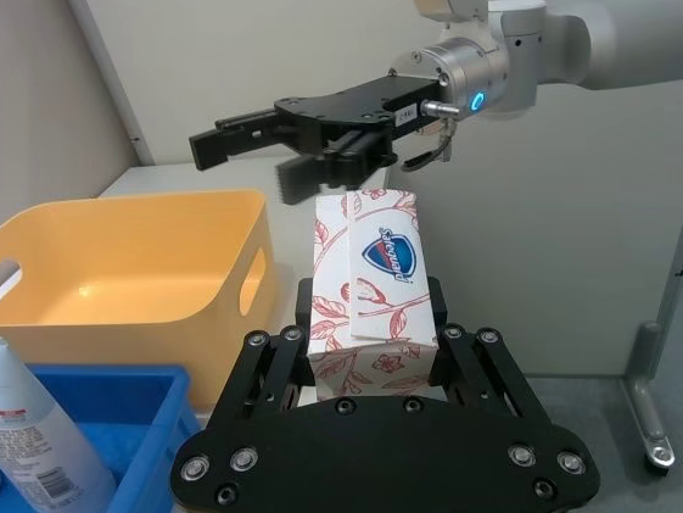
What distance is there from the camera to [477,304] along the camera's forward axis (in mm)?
1032

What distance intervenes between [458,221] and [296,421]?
32.96 inches

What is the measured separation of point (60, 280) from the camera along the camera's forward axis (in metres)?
0.520

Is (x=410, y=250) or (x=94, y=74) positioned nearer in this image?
(x=410, y=250)

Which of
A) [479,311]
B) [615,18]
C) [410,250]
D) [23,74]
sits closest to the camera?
[410,250]

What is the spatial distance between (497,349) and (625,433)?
121.6 centimetres

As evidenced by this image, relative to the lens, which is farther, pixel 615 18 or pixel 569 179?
pixel 569 179

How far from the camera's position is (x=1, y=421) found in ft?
0.973

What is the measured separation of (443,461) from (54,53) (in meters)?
0.841

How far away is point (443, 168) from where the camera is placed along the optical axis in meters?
0.849

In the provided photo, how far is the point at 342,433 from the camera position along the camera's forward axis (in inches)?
4.36

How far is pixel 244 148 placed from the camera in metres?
0.280

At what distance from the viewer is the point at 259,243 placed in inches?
18.12

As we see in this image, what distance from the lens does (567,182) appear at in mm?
834

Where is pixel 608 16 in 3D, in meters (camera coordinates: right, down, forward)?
(0.188, -0.169, 0.325)

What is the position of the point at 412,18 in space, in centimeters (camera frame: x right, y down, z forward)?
(10.5, -35.4, 69.8)

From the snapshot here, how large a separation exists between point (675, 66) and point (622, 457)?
3.324 feet

